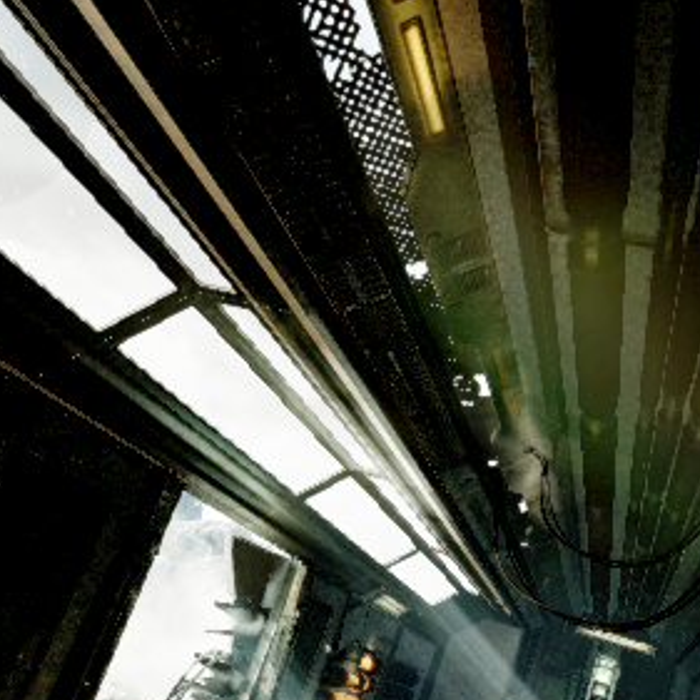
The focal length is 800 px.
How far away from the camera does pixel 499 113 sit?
12.1ft

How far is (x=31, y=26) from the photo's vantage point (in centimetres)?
328

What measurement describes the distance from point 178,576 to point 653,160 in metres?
23.2

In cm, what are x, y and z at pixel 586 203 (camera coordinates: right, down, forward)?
(111, -68, 371)

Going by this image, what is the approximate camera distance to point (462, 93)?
11.9 ft

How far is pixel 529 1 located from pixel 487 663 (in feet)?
52.7

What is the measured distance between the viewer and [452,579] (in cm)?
1339

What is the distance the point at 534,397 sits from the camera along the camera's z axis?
6.47 metres

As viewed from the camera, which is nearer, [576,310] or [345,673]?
[576,310]

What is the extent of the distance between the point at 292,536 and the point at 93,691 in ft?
10.4

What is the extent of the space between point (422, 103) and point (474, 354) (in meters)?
2.57

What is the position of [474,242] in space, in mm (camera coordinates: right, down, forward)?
(724, -607, 4584)

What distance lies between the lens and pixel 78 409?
5.70m

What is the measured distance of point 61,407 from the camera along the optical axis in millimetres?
5612

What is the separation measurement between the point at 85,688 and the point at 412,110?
5005 mm

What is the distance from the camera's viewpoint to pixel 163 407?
608cm

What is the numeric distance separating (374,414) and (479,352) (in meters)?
1.05

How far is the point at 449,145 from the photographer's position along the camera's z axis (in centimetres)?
389

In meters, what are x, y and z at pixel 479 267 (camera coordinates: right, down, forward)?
(0.79, -0.49, 4.80)
